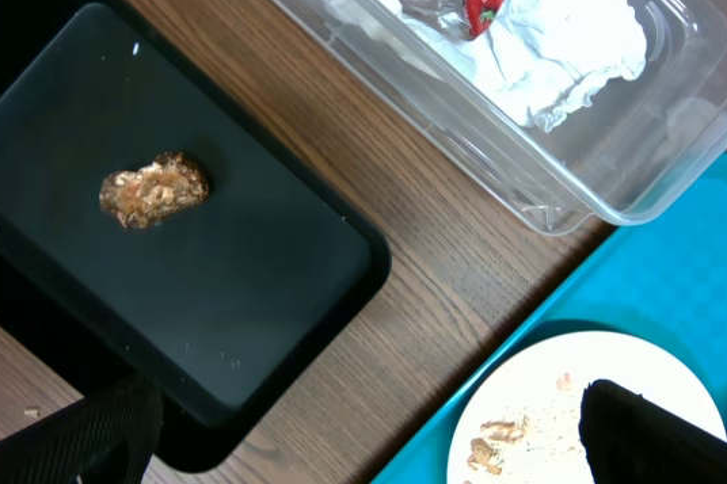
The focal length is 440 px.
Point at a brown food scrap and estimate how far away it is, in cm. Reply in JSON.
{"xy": [144, 194], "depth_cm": 27.2}
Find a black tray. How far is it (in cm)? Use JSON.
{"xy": [204, 301], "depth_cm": 29.6}
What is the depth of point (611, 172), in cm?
29.6
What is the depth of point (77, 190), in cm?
29.0
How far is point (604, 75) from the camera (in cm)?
28.3
